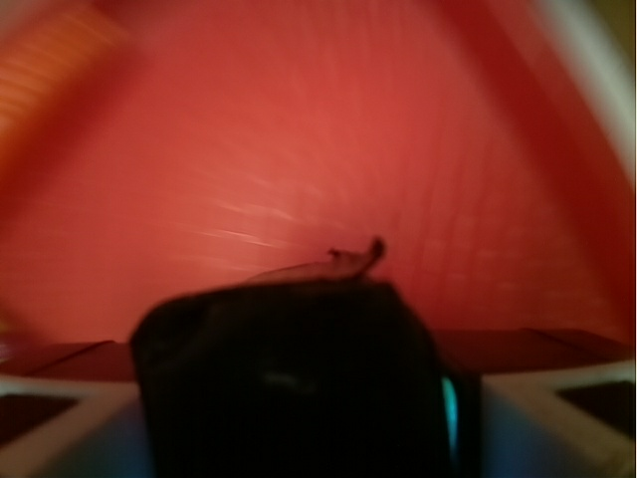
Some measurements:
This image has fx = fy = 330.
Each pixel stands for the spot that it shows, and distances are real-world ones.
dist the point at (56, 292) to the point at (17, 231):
19 millimeters
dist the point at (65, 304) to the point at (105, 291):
11 millimeters
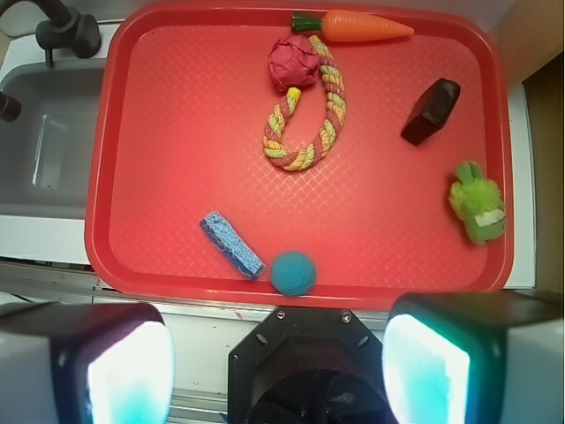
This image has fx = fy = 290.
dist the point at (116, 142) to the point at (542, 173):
433 millimeters
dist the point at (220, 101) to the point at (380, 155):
168 millimeters
